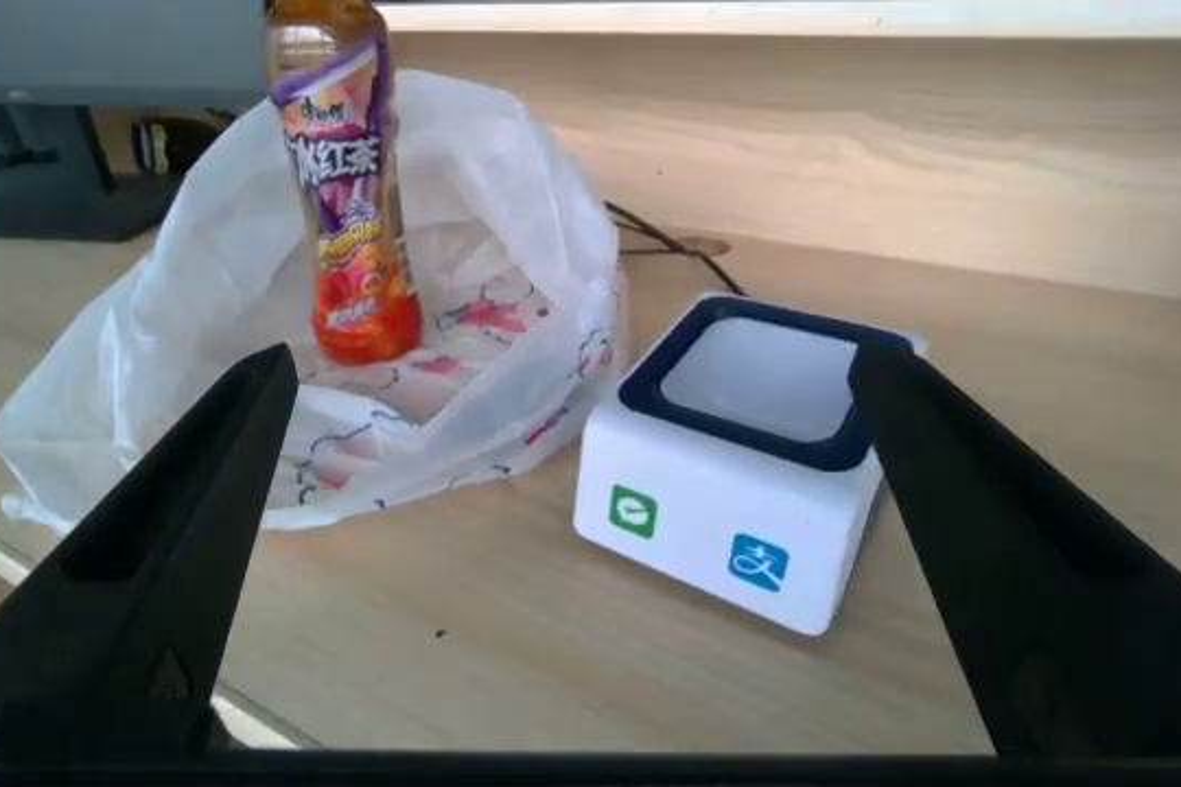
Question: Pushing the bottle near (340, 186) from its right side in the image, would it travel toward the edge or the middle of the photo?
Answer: the edge

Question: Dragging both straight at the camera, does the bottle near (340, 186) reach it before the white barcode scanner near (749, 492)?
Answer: no

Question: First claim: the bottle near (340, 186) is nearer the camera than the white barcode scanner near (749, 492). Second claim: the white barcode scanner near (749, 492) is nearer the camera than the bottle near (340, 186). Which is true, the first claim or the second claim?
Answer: the second claim

